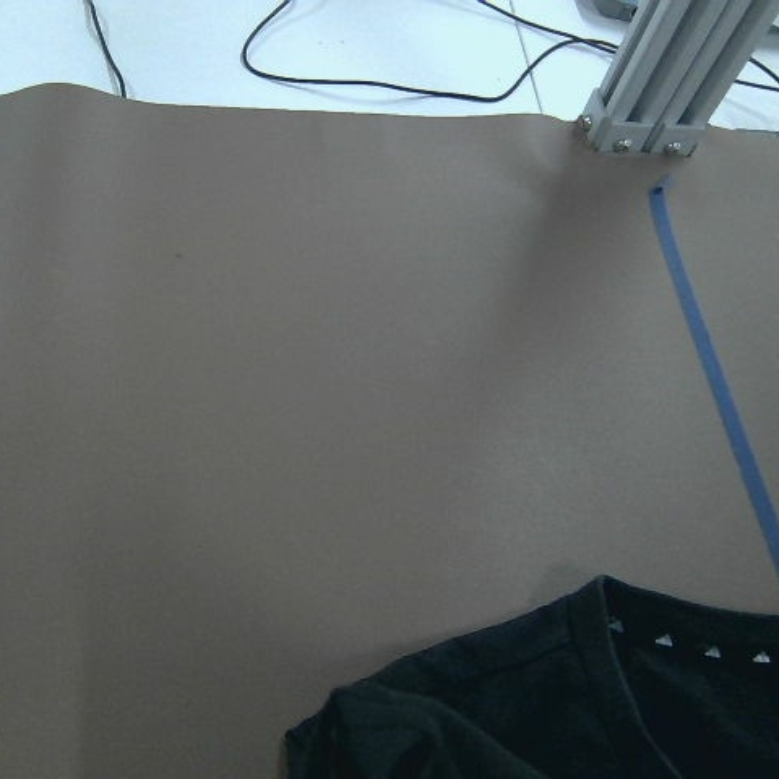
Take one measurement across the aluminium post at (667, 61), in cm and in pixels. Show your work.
True size ≈ 6.8 cm
Edge pixels: (626, 36), (724, 96)
Apparent size = sqrt((724 - 626)^2 + (96 - 36)^2) = 115 px
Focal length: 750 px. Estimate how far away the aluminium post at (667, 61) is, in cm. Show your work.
Distance from the camera = focal length * true size / apparent size = 750 * 6.8 / 115 = 44.3 cm
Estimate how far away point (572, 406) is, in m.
0.374
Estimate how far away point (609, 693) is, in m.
0.299
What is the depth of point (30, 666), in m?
0.292
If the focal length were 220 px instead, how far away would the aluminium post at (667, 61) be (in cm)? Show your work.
Distance from the camera = focal length * true size / apparent size = 220 * 6.8 / 115 = 13.0 cm
